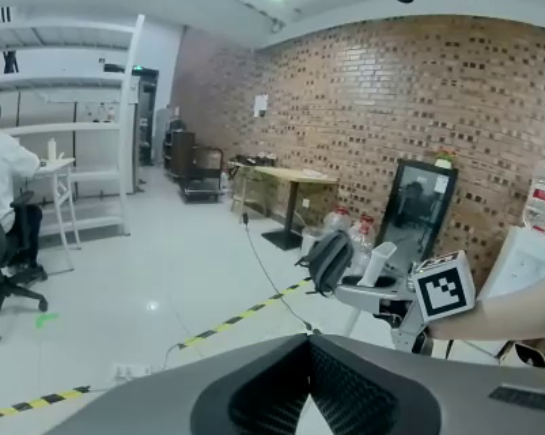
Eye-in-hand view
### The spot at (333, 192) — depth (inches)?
81.5 in

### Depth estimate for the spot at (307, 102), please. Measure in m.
2.180 m

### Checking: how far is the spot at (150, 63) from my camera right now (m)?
5.257 m

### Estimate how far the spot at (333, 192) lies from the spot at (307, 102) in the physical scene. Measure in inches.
43.3 in

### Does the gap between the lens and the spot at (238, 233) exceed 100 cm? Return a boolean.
true

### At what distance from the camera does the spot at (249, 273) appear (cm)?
156.6 cm

